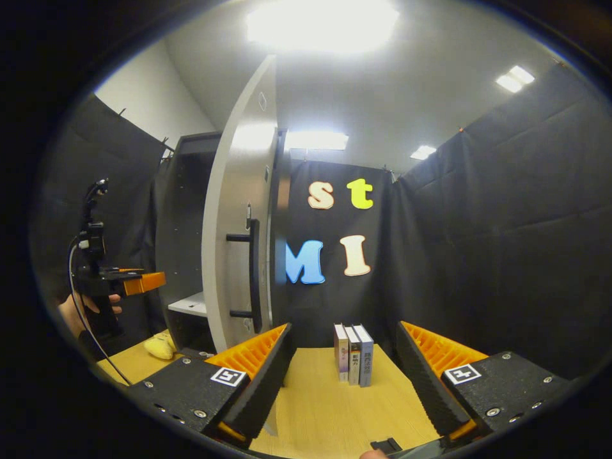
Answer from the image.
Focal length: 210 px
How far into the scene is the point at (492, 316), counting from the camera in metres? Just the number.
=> 0.434
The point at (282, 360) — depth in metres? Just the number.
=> 0.114
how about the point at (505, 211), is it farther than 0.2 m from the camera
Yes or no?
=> yes
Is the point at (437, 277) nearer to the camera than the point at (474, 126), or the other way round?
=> point at (474, 126)
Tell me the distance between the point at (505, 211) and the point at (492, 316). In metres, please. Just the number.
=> 0.446
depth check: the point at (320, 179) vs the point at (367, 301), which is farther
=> point at (320, 179)
